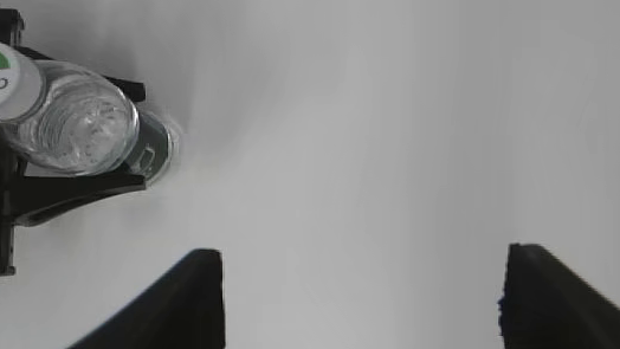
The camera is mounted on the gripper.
Give the distance from the end effector fingertips to the bottle at (76, 125).
It's 245 mm.
